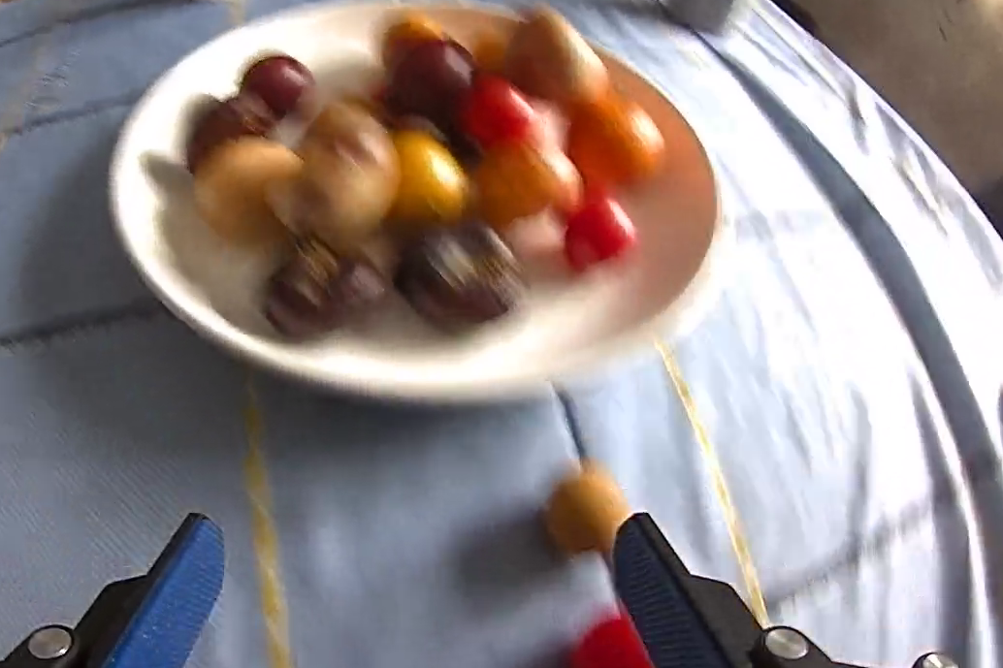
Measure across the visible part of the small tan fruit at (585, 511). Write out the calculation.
Physical size: about 2.7 cm
Endpoints: (563, 552), (608, 471)
Size in pixels = sqrt((608 - 563)^2 + (552 - 471)^2) = 93 px
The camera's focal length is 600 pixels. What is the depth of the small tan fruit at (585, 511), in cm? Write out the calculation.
Depth = focal length * physical size / size in pixels = 600 * 2.7 / 93 = 17.4 cm
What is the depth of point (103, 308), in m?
0.22
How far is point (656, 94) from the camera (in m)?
0.26
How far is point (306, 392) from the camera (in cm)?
20.4
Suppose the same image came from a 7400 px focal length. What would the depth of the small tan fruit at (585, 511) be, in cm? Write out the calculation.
Depth = focal length * physical size / size in pixels = 7400 * 2.7 / 93 = 214.8 cm
